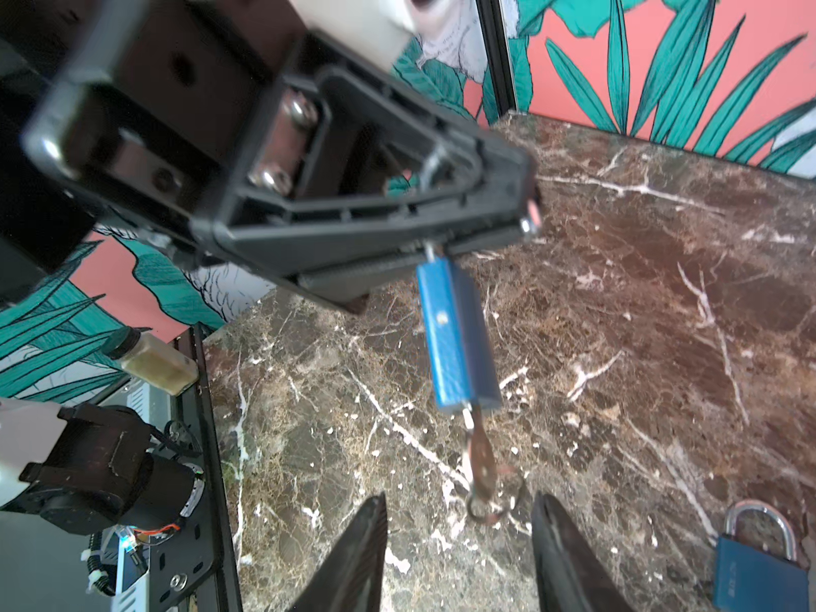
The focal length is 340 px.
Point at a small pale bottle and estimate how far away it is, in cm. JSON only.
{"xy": [146, 358], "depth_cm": 46.3}
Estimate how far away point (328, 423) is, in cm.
39.9
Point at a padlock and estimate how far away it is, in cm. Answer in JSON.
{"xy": [761, 583], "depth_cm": 21.2}
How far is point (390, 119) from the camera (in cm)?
9.9
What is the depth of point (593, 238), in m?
0.43
